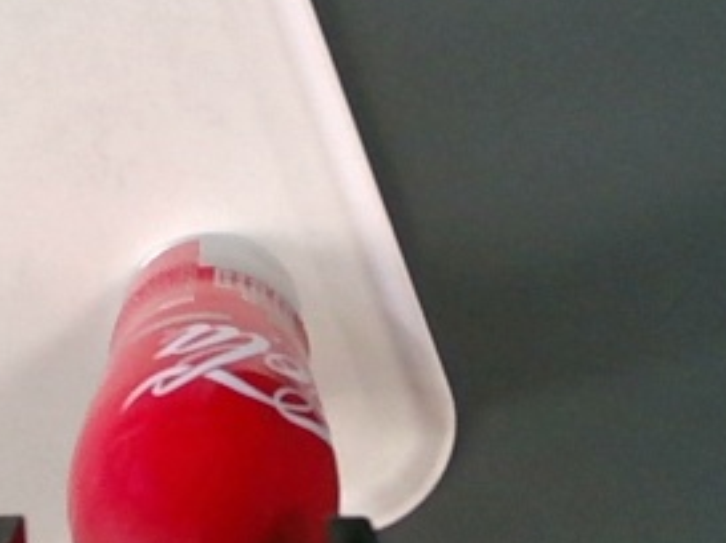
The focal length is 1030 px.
what depth is the spot at (200, 131) at
Answer in a sentence.
The camera is 27.3 cm from the spot at (200, 131).
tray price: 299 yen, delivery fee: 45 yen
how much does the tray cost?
the tray costs 299 yen.
What's the distance between the spot at (200, 131) and the bottle at (198, 443)? Tell me briefly.
roughly 12.9 cm
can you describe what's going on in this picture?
a rounded container with swirly lettering on it is seen from above, standing on a pale surface with a rounded corner and a raised edge. beyond that edge there's a plain dark area, and small bits of something dark poke in at the bottom of the view.
Please tell me the depth of the spot at (216, 379) as seen from the camera. Tell me briefly.
17.6 cm, roughly.
Report the depth value at the bottle at (198, 443). Tell me briefly.
Approximately 16.3 cm.
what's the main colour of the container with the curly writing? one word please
red
